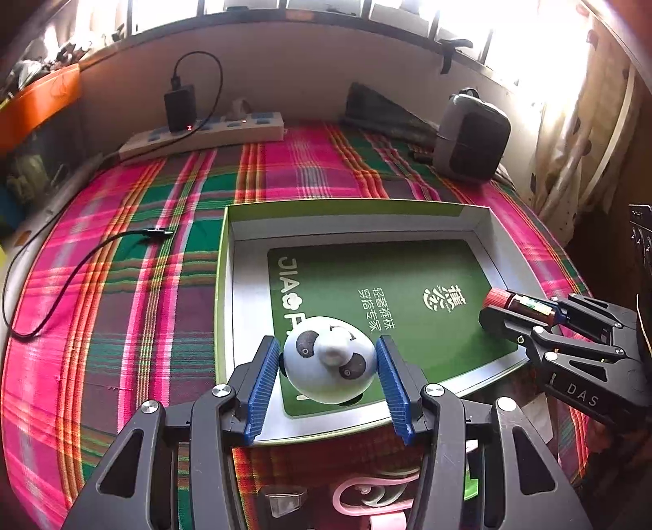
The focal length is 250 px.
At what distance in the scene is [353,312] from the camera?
160mm

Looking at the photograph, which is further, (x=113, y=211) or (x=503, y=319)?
(x=113, y=211)

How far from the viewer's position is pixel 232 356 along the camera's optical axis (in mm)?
128

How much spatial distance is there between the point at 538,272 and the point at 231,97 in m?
0.524

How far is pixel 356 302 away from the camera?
16.5cm

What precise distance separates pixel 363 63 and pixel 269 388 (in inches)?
18.93

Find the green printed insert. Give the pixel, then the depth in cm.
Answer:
(408, 261), 19.5 cm

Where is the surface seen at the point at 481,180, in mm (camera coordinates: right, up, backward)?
(243, 151, -316)

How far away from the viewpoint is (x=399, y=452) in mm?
110

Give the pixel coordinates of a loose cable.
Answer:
[82, 269]

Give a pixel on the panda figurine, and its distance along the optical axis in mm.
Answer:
(329,363), 100 mm

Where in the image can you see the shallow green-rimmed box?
(228, 261)

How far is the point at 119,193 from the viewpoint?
0.215 metres

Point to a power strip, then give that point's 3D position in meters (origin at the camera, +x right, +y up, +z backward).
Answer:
(204, 134), at (-0.165, 0.195, -0.275)

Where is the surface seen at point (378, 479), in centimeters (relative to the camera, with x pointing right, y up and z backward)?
(2.5, -9.5, -8.8)

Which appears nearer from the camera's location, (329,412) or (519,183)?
(329,412)

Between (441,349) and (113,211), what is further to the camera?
(113,211)

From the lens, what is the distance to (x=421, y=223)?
0.207 meters

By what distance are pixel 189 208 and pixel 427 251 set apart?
0.220 meters

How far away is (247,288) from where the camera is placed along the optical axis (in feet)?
0.528

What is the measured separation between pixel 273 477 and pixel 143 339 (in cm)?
11.5

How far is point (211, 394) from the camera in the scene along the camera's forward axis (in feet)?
0.236
